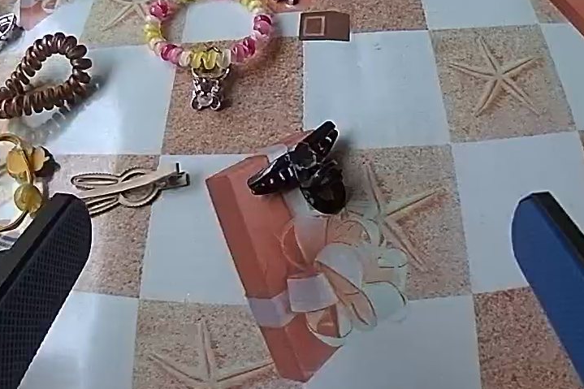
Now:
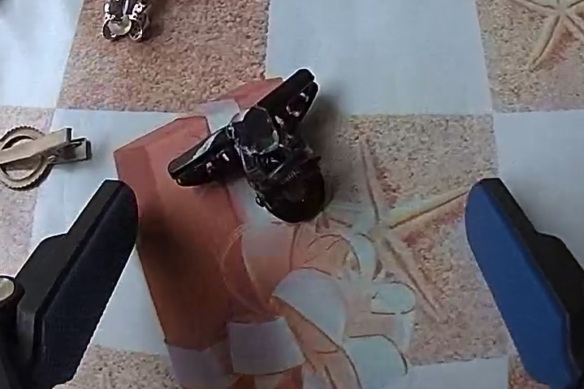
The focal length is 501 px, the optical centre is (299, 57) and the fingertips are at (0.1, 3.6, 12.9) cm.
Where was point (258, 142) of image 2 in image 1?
[304, 161]
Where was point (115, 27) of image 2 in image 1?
[202, 101]
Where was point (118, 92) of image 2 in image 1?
[205, 143]
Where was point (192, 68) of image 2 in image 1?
[255, 126]
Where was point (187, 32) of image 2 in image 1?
[249, 104]
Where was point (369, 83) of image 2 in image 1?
[370, 129]
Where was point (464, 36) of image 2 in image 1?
[431, 97]
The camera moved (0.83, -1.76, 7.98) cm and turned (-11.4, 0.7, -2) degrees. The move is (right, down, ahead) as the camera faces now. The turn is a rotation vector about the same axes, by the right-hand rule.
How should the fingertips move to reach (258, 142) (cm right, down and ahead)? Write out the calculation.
Match in image 1: (304, 161)
Lens distortion: small
Corrected for the turn = (304, 161) rotated by (11.4, -0.7, 2) degrees = (296, 60)
Disparity in y = 60 - 142 = -82 px
Pixels from centre = 60 - 57 = 3 px
Depth = (focal length * move down - pixels from centre * move ahead) / disparity = (501 * (-1.76) - 3 * 7.98) / (-82) = (-881.76 - 23.94) / (-82) = -905.7 / (-82) = 11.0 cm
Right of the camera = (x - centre x) * depth / focal length = (258 - 299) * 11.0 / 501 = -0.9 cm
Down from the camera = (y - centre y) * depth / focal length = (142 - 57) * 11.0 / 501 = 1.9 cm
From the fingertips = (right, down, depth) - fingertips = (-0.9, 1.9, 11.0) - (0.1, 3.6, 12.9) = (-1.0, -1.7, -1.9) cm
Would the fingertips close on that exact spot? no
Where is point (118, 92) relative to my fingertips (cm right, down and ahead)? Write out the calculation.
Match in image 1: (205, 143)
Lens distortion: small
Corrected for the turn = (205, 143) rotated by (11.4, -0.7, 2) degrees = (199, 39)
Disparity in x = 199 - 118 = 81 px
Pixels from centre = 199 - 299 = -100 px
Depth = (focal length * move right - pixels from centre * move ahead) / disparity = (501 * 0.83 - (-100) * 7.98) / 81 = (415.83 - (-798)) / 81 = 1213.83 / 81 = 15.0 cm
Right of the camera ≈ -5.7 cm
Down from the camera ≈ 1.1 cm
From the fingertips = (right, down, depth) - fingertips = (-5.7, 1.1, 15.0) - (0.1, 3.6, 12.9) = (-5.8, -2.5, 2.1) cm
Would the fingertips close on that exact spot? no
